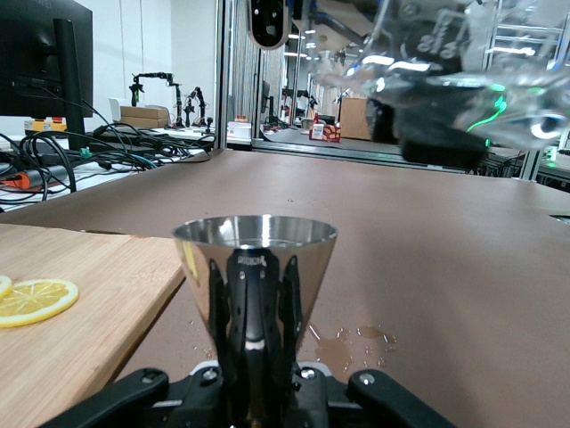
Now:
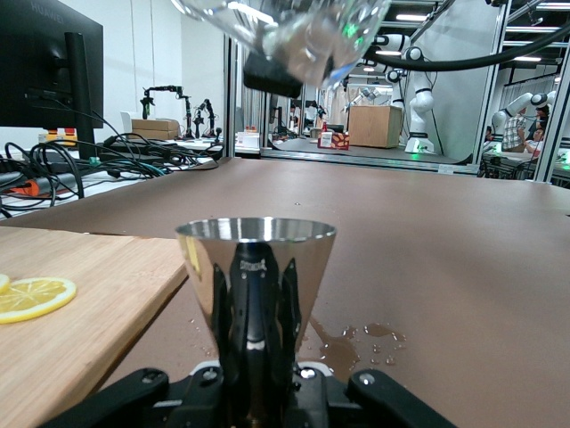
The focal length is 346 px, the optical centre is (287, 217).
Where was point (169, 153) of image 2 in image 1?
[160, 144]
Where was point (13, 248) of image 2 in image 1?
[11, 247]
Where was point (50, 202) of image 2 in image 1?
[42, 196]
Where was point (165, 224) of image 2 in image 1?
[160, 221]
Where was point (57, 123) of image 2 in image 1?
[46, 112]
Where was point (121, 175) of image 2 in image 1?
[112, 167]
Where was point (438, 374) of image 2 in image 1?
[426, 375]
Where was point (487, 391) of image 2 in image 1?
[471, 392]
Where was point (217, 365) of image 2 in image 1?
on the gripper
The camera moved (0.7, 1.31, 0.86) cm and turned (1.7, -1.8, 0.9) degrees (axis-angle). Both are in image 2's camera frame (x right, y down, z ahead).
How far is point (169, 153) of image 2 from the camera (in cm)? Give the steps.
Match in image 1: (160, 144)
Lens distortion: small
With the camera's turn undone = (160, 144) rotated by (-1.7, 1.8, -0.9) degrees = (172, 157)
Shift in y = 157 − 153 = 4 px, too small to triangulate
Depth ≈ 110.5 cm
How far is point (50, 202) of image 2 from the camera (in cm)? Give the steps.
Match in image 1: (42, 196)
Lens distortion: small
With the camera's turn undone = (42, 196) rotated by (-1.7, 1.8, -0.9) degrees = (58, 210)
Shift in x = 58 − 50 = 8 px, too small to triangulate
Depth ≈ 56.6 cm
